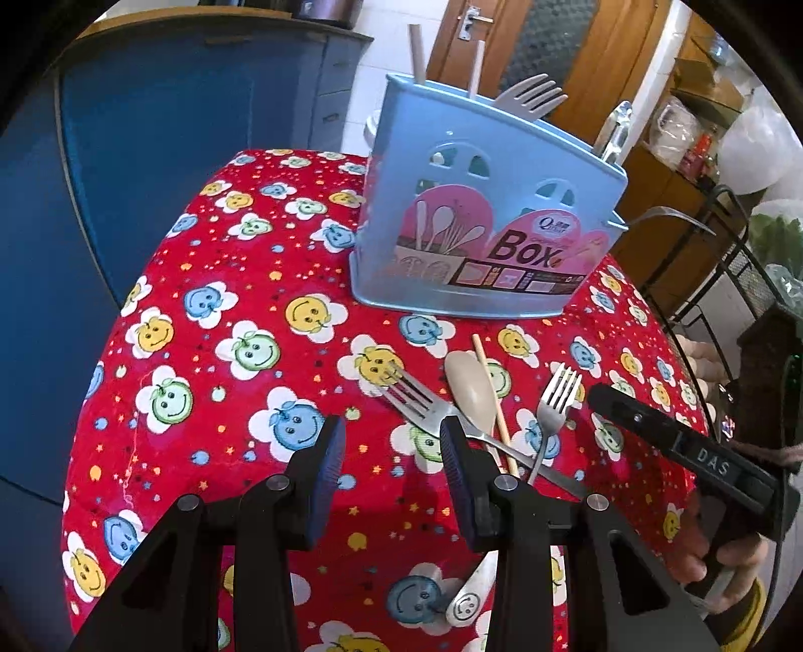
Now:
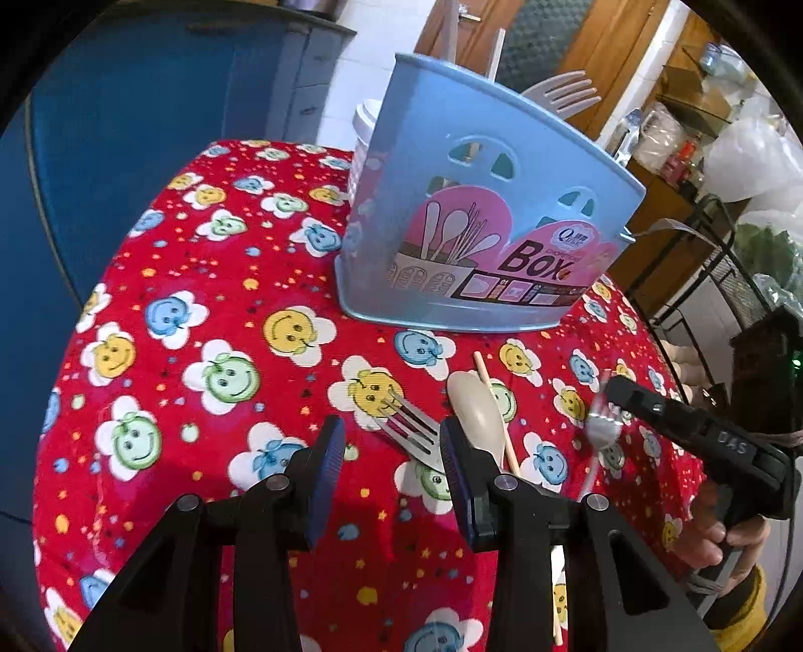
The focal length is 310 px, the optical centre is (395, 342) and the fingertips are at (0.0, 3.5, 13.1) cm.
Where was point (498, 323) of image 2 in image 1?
[497, 309]
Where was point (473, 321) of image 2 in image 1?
[472, 307]
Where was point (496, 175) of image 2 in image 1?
[473, 174]
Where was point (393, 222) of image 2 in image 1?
[389, 220]
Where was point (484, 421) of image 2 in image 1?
[478, 396]
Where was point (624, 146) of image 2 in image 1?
[614, 139]
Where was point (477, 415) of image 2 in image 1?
[470, 390]
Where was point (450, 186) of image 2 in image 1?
[434, 186]
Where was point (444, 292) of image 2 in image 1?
[441, 279]
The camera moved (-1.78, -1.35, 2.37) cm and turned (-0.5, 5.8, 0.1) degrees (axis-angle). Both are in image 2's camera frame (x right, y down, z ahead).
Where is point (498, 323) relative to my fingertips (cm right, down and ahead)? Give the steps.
In image 1: (497, 309)
Lens distortion: small
Corrected for the turn = (497, 309) rotated by (0.5, -5.8, -0.1) degrees = (463, 307)
Parallax in x = 463 - 498 = -35 px
Pixels from centre = 463 - 395 = 68 px
Depth = (focal length · move right - pixels from centre · move ahead) / parallax = (310 · (-1.78) - 68 · 2.37) / (-35) = (-551.8 - 161.16) / (-35) = -712.96 / (-35) = 20.4 cm
Right of the camera ≈ 7.0 cm
Down from the camera ≈ -1.3 cm
Offset = (right, down, depth) - fingertips = (7.0, -1.3, 20.4) - (0.0, 3.5, 13.1) = (7.0, -4.8, 7.3) cm
Would the fingertips close on that exact spot? no
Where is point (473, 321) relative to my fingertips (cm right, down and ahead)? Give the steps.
In image 1: (472, 307)
Lens distortion: small
Corrected for the turn = (472, 307) rotated by (0.5, -5.8, -0.1) degrees = (439, 305)
Parallax in x = 439 - 473 = -34 px
Pixels from centre = 439 - 395 = 44 px
Depth = (focal length · move right - pixels from centre · move ahead) / parallax = (310 · (-1.78) - 44 · 2.37) / (-34) = (-551.8 - 104.28) / (-34) = -656.08 / (-34) = 19.3 cm
Right of the camera = (x - centre x) · depth / focal length = (473 - 395) · 19.3 / 310 = 4.9 cm
Down from the camera = (y - centre y) · depth / focal length = (321 - 342) · 19.3 / 310 = -1.3 cm
Offset = (right, down, depth) - fingertips = (4.9, -1.3, 19.3) - (0.0, 3.5, 13.1) = (4.9, -4.8, 6.2) cm
Would the fingertips close on that exact spot? no
